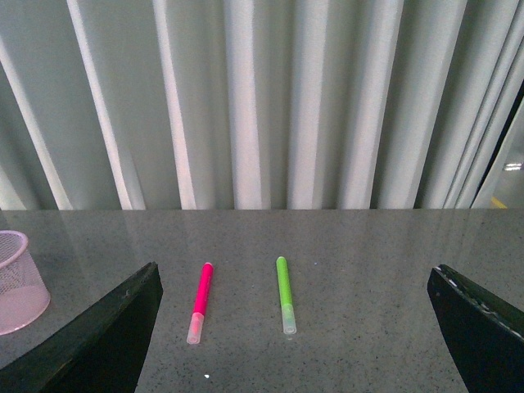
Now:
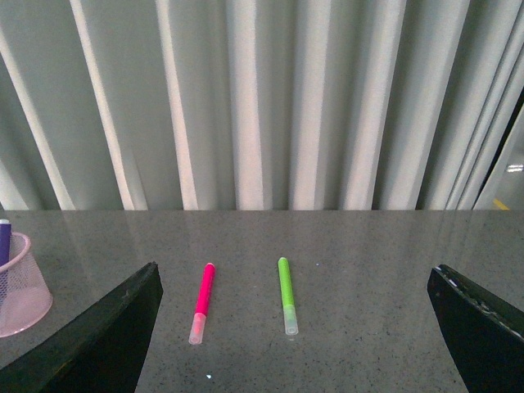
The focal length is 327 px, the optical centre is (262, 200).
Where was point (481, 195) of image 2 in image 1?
[479, 193]
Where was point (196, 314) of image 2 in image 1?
[194, 314]
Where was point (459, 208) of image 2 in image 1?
[457, 207]
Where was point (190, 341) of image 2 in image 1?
[188, 340]
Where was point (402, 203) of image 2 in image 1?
[400, 202]
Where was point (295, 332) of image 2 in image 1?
[294, 331]
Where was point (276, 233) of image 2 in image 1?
[274, 233]
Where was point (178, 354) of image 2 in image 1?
[176, 354]
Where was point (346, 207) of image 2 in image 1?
[345, 206]
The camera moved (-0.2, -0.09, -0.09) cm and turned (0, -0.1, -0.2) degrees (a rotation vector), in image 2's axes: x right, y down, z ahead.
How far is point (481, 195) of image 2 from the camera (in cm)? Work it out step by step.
Match in image 1: (479, 193)
Lens distortion: small
Without the rotation = (479, 193) rotated by (0, 0.1, 0.2) degrees = (480, 194)
Disparity in x = 480 − 481 = -1 px, too small to triangulate
Depth ≈ 65.3 cm
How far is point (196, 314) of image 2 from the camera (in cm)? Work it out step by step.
Match in image 1: (194, 314)
Lens distortion: small
Without the rotation = (194, 314) rotated by (0, 0.1, 0.2) degrees = (194, 314)
Disparity in x = 194 − 196 = -2 px, too small to triangulate
Depth ≈ 41.5 cm
